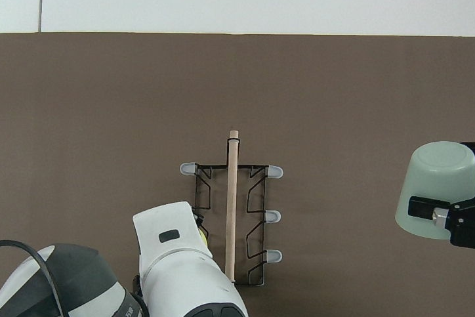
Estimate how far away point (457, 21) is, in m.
0.910
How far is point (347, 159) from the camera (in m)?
0.878
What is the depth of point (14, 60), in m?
0.890
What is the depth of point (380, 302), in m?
0.841
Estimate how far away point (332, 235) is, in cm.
85.0
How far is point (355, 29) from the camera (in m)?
0.911
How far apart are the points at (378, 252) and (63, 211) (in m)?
0.606
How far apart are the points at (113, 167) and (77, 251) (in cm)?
52.4
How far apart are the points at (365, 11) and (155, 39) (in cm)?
42.7
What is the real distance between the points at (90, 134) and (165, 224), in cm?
48.1
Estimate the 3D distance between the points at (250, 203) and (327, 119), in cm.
22.7
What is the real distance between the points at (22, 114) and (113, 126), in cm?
18.0
